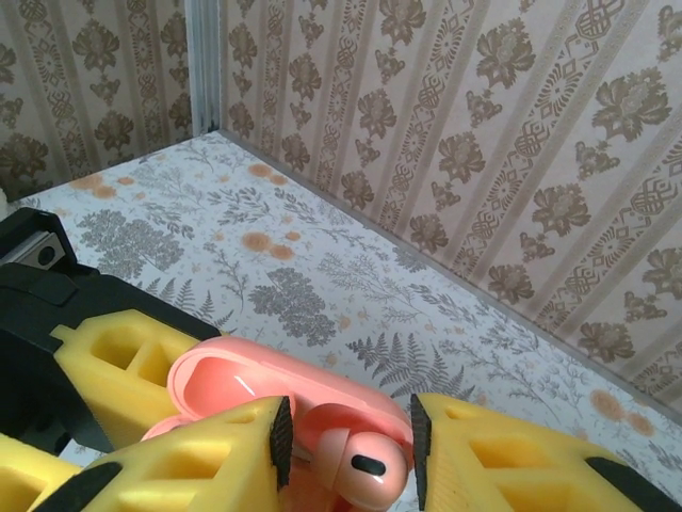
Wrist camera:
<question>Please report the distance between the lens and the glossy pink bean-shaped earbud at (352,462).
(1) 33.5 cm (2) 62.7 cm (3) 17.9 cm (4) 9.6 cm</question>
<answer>(4) 9.6 cm</answer>
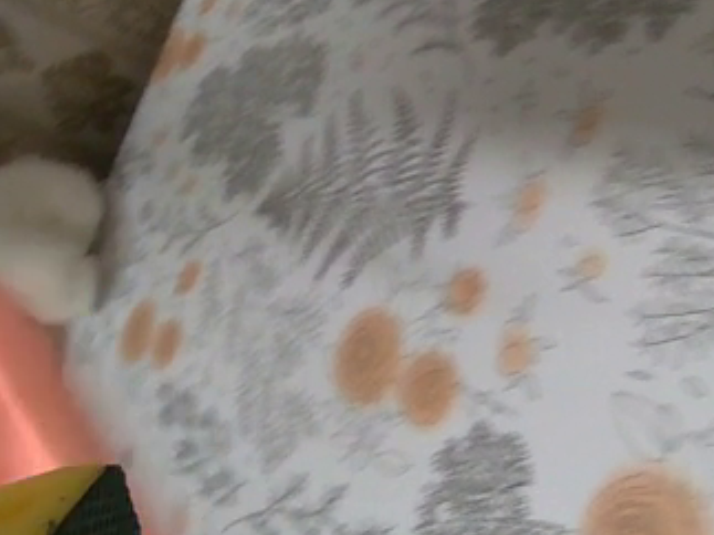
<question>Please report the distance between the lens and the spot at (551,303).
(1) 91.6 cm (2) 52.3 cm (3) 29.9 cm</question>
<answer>(3) 29.9 cm</answer>
